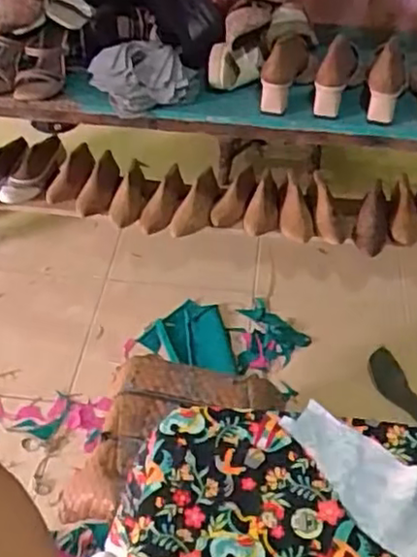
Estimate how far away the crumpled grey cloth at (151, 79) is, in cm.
126.9
